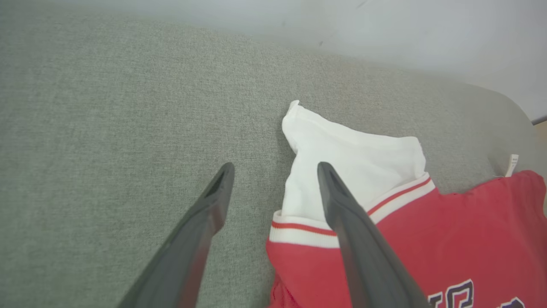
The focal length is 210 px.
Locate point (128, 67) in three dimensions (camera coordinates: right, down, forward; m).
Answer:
(-0.121, -0.079, 0.167)

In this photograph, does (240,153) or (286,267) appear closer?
(286,267)

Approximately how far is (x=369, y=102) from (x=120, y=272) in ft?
0.936

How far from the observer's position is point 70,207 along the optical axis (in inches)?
4.66

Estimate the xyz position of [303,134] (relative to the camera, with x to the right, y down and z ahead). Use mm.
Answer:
(27, -26, 190)

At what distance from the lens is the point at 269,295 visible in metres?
0.136

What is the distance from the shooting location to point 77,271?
10.9 cm

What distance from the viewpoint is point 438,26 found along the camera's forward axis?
438 millimetres

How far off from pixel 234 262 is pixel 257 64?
0.189 m

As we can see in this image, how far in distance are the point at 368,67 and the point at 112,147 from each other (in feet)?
1.046

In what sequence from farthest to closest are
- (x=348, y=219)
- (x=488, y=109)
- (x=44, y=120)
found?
1. (x=488, y=109)
2. (x=44, y=120)
3. (x=348, y=219)

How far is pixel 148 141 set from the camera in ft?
0.480

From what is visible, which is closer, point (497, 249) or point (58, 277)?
point (58, 277)

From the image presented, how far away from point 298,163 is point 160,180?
10.4 cm

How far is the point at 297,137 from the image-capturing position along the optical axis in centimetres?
18.6

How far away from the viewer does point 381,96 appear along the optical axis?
268mm

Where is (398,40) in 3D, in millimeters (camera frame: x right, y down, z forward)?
(281, -278, 458)

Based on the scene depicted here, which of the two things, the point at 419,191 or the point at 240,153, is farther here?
the point at 419,191

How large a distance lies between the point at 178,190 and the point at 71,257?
0.068 meters

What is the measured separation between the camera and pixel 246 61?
21.4cm

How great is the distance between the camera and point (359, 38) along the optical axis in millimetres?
437

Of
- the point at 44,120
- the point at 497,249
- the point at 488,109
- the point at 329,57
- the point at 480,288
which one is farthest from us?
the point at 488,109

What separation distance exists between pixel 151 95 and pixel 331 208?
0.160 metres
